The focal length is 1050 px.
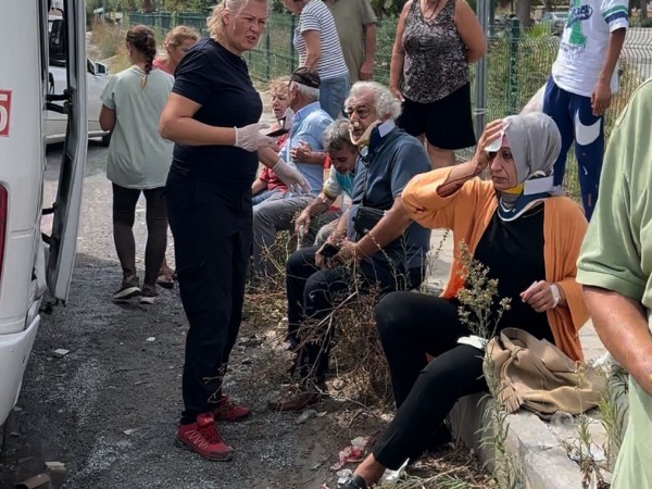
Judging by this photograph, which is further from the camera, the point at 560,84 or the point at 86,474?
the point at 560,84

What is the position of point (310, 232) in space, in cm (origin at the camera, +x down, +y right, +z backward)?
(-7, -9, -617)

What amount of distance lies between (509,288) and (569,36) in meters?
1.90

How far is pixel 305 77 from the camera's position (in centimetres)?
714

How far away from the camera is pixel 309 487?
4181mm

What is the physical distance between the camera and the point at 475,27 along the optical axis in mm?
6554

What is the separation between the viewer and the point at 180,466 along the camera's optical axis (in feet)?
14.4

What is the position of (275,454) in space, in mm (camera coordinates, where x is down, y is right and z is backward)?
(902, -217, -4508)

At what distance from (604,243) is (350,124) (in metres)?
3.31

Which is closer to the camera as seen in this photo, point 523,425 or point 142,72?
point 523,425

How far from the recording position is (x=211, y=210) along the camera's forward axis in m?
4.40

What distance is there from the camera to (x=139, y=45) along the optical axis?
7046 mm

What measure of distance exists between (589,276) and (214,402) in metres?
2.96

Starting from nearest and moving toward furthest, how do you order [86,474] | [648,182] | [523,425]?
[648,182], [523,425], [86,474]

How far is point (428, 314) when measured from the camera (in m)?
4.06

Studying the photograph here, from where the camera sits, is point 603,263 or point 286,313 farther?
point 286,313

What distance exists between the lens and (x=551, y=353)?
3780 millimetres

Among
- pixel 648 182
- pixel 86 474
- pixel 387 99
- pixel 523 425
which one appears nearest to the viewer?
pixel 648 182

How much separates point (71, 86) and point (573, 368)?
2642 millimetres

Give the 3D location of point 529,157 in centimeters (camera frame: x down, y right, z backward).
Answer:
(-33, 77, -396)

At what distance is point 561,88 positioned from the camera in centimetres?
528

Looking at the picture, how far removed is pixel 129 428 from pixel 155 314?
1913 mm

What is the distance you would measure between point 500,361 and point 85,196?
7.56 m
